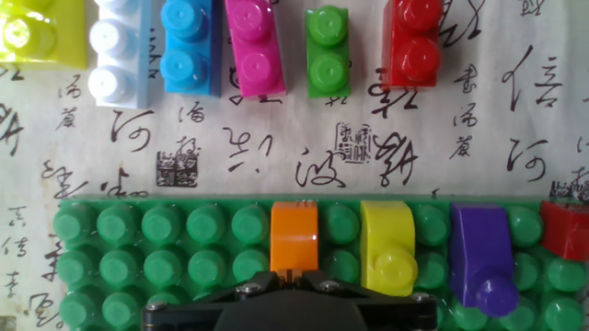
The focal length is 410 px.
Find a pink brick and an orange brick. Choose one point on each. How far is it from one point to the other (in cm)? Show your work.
Pink brick: at (250, 14), depth ≈ 26.2 cm
Orange brick: at (293, 228), depth ≈ 28.0 cm
Difference in the image plane ≈ 14.0 cm
Depth difference = 28.0 - 26.2 = 1.8 cm
Total distance = √(difference in the image plane² + depth difference²) = √(14.0² + 1.8²) = 14.1 cm
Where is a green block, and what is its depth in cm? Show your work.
Location: (328, 49)
Edges: (306, 52), (348, 51)
Size in pixels = √((348 - 306)² + (52 - 51)²) = 42 px
True size ≈ 2.9 cm
Distance from the camera = focal length · true size / size in pixels = 410 · 2.9 / 42 = 28.3 cm
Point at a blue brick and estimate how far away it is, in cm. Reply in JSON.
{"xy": [190, 17], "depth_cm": 26.2}
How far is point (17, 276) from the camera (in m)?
0.335
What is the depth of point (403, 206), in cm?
28.7
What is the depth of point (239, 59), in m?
0.280
